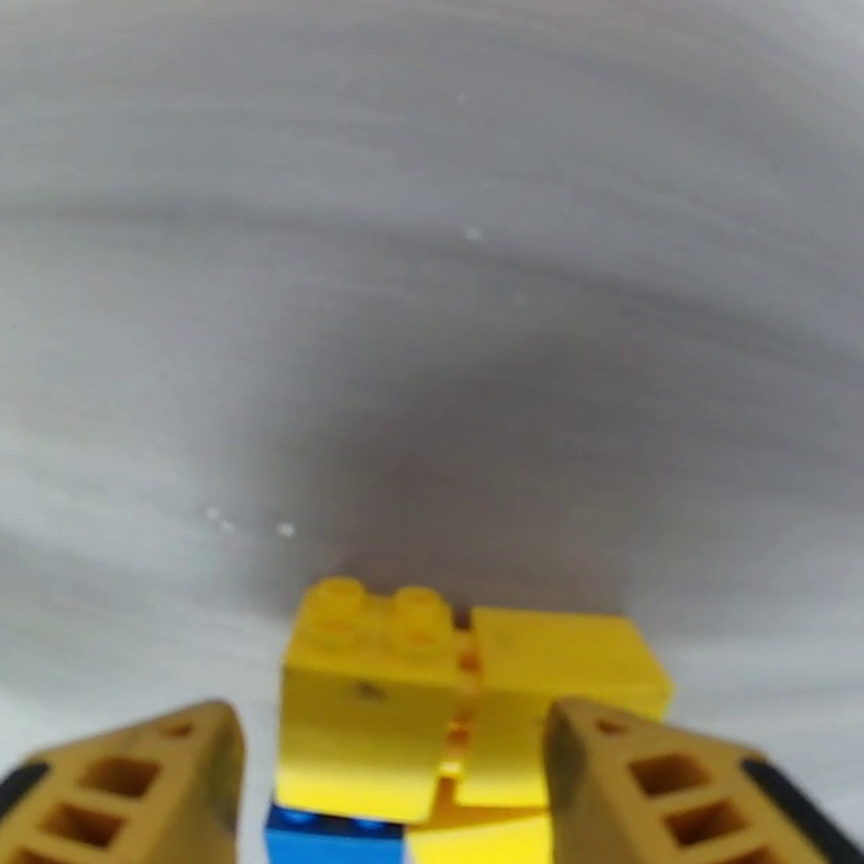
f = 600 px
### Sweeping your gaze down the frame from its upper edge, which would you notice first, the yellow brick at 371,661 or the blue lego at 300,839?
The yellow brick

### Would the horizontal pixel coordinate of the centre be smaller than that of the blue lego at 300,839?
No

